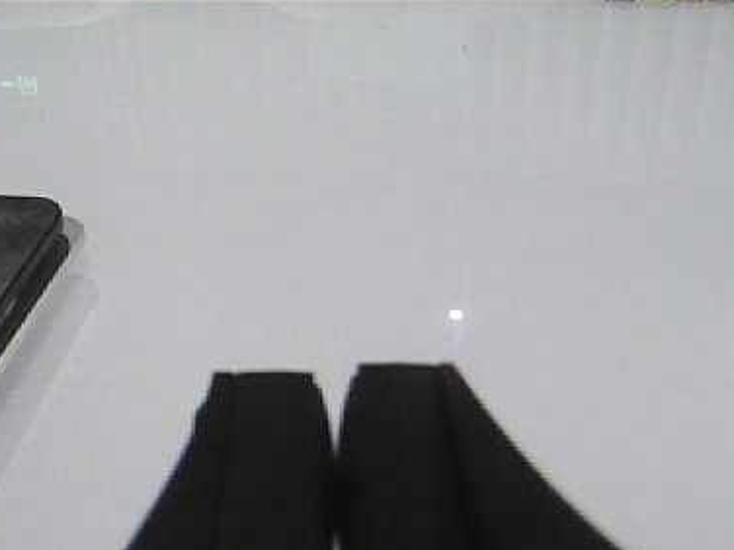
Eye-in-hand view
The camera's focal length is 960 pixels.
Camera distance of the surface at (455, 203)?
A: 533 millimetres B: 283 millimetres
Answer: A
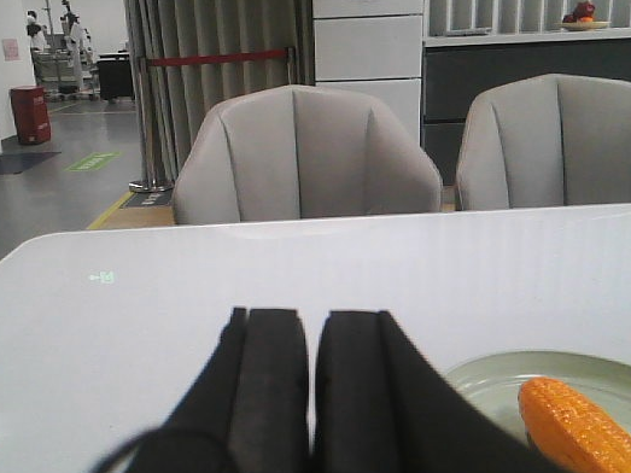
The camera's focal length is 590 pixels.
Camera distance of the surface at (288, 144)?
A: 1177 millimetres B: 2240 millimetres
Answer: A
